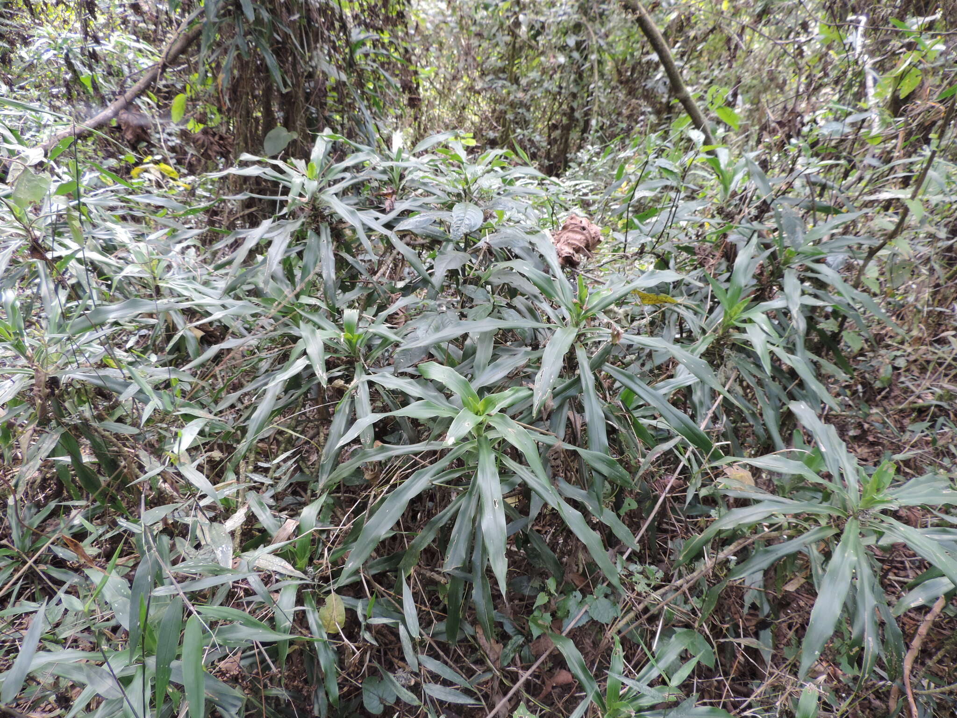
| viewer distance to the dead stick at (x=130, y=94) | 6 ft |
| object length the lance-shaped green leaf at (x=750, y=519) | 1 ft |
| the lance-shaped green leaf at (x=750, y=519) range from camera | 3 ft |
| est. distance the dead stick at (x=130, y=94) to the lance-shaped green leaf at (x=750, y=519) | 8 ft |
